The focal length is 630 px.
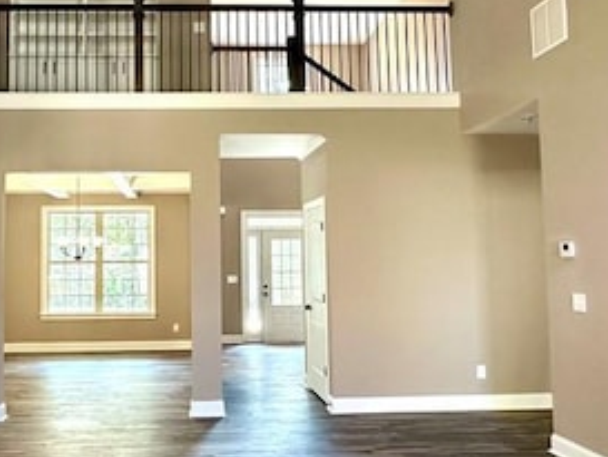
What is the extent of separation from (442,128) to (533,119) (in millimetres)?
810

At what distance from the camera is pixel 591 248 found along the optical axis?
440cm

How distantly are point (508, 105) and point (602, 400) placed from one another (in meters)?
2.29

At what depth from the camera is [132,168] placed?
216 inches

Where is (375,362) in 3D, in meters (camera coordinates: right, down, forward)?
(0.59, 1.21, 5.91)

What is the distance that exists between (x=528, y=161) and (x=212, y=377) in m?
3.54

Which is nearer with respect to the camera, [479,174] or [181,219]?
[479,174]

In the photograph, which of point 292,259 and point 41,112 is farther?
point 292,259

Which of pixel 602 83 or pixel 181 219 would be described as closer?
pixel 602 83

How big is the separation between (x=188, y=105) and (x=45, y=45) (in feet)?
7.90

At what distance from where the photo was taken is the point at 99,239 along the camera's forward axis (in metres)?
10.3

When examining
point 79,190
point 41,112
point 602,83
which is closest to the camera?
point 602,83

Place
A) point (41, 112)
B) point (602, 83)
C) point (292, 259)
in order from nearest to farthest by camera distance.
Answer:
point (602, 83), point (41, 112), point (292, 259)

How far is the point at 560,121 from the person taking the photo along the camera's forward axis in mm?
4683

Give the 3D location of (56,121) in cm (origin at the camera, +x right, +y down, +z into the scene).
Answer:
(-228, -98, 545)

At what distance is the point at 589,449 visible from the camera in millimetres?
4431

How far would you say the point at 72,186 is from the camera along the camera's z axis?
9406 millimetres

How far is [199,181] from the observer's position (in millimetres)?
5657

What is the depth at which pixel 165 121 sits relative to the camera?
222 inches

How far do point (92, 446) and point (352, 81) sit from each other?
8126mm

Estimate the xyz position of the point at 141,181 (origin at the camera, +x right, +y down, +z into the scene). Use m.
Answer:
(-2.55, -0.73, 9.43)

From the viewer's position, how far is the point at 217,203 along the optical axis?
5675mm

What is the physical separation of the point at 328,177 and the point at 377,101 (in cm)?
83
